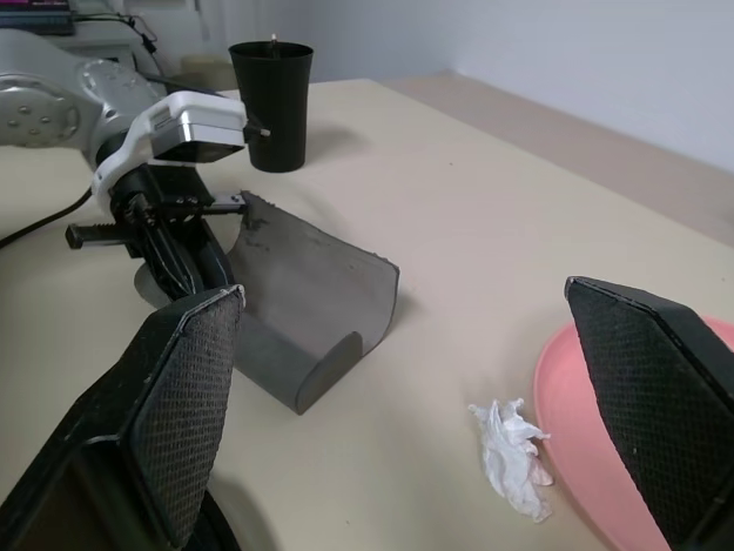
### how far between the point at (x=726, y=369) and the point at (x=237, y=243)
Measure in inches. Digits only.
12.4

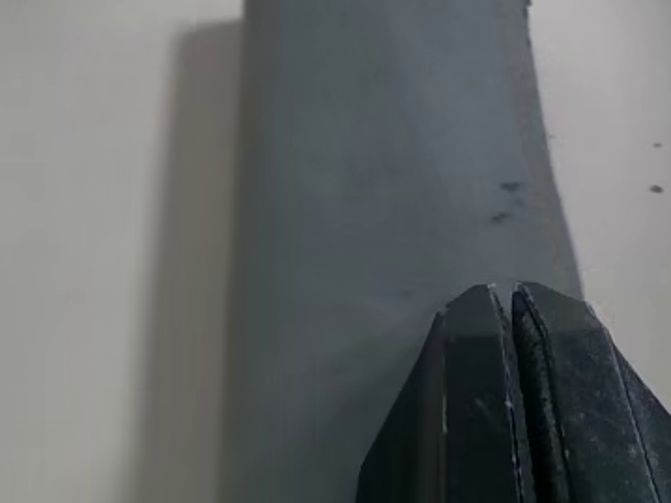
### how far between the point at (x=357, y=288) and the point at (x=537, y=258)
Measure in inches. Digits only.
1.1

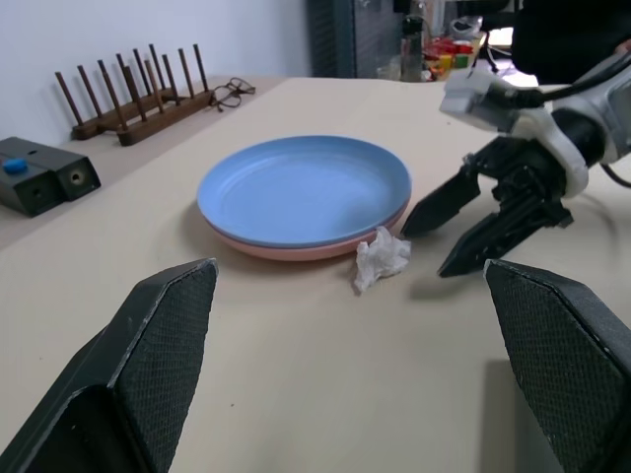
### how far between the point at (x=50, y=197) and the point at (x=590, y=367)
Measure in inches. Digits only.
19.8

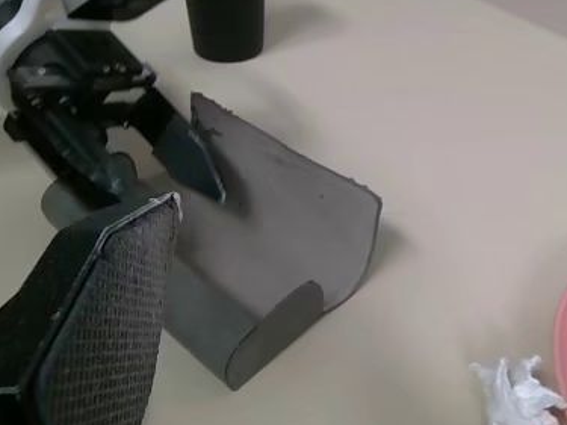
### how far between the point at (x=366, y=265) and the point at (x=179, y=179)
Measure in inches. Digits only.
4.4

